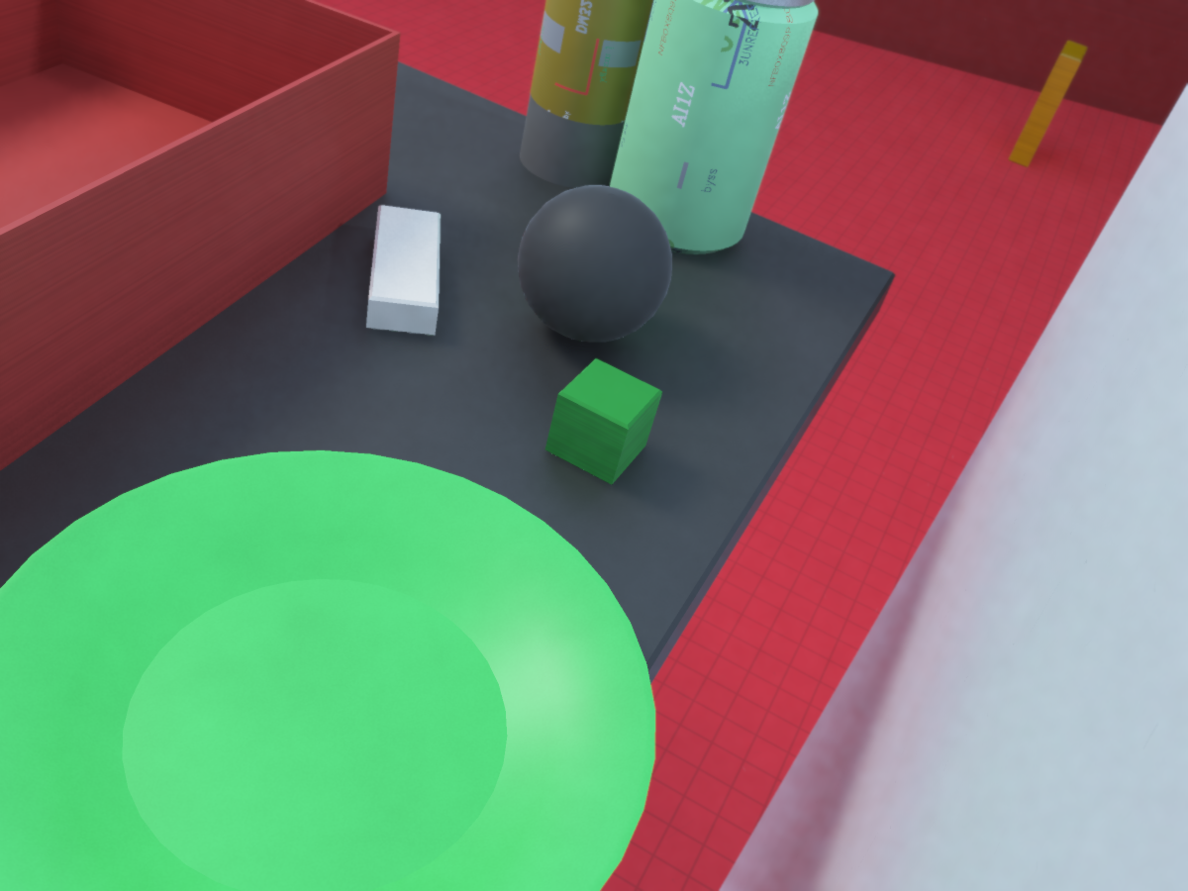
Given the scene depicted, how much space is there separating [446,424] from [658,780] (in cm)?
90.8

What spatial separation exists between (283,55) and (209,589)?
1.049ft

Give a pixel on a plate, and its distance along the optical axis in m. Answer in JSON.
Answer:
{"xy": [317, 690], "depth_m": 0.327}

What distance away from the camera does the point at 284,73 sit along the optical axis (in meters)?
0.551

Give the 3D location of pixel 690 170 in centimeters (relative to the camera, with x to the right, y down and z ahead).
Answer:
(5.0, -14.2, 55.2)

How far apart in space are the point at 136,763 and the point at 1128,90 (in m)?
3.890

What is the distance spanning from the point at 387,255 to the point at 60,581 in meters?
0.227

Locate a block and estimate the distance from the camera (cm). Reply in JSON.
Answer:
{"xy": [405, 271], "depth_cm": 48.7}

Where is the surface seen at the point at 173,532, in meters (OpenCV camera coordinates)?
(-0.137, 0.028, 0.346)

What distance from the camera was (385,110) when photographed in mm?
534

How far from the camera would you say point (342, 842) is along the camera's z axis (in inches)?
11.52

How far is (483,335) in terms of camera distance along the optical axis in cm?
49.3

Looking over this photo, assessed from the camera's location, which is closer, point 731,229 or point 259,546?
point 259,546

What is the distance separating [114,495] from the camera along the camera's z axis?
0.374 m

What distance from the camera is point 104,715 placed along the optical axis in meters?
0.304

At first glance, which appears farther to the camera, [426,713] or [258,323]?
[258,323]

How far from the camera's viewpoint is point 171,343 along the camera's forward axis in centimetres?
43.9

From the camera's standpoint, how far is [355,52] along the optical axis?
48.8cm

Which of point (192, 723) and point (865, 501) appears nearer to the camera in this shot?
point (192, 723)
